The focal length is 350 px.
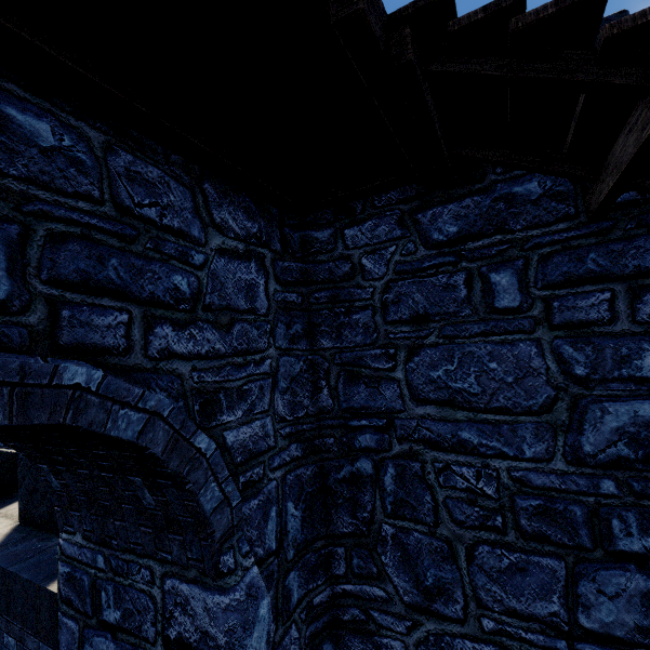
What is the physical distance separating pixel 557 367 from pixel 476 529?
1601 millimetres

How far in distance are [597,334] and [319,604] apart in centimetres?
360

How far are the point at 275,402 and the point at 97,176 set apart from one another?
2.23 metres

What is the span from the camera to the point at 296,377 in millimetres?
3629

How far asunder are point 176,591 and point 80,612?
4.63 feet

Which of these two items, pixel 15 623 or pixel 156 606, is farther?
pixel 15 623

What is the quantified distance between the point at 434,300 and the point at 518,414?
1227 millimetres

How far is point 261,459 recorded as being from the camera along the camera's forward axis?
303 cm

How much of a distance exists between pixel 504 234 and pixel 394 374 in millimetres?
1630

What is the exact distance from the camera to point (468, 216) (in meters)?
3.21

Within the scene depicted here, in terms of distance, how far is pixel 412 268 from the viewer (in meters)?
3.43

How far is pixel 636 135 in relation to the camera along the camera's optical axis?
1713mm

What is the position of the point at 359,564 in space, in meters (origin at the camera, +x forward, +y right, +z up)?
(3.61, 0.36, -2.49)

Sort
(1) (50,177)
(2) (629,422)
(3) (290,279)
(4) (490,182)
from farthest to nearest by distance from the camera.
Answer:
1. (3) (290,279)
2. (4) (490,182)
3. (2) (629,422)
4. (1) (50,177)

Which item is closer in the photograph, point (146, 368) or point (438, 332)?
point (146, 368)

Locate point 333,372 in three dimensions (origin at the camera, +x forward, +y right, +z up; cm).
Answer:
(376, 9, -52)

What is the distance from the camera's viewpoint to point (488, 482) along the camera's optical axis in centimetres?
308

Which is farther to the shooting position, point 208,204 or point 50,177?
point 208,204

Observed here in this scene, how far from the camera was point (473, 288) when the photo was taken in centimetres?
317

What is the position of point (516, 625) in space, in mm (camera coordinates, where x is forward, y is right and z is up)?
(2956, 1619, -2545)

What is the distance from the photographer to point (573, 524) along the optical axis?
279cm

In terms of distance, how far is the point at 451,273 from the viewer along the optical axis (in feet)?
10.7

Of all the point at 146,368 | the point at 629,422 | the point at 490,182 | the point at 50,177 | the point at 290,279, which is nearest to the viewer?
the point at 50,177
